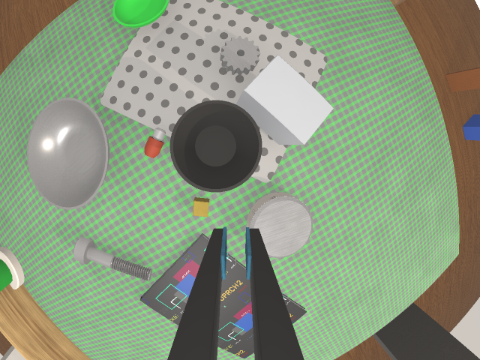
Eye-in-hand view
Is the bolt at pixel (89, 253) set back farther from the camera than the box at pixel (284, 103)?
Yes.
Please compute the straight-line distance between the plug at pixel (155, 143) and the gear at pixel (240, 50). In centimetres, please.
15.7cm.
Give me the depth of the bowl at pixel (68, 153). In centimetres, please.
26.0cm.
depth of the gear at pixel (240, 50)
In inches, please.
9.9in.
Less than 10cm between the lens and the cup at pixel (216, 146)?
No.
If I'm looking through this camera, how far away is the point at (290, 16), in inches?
10.6in.
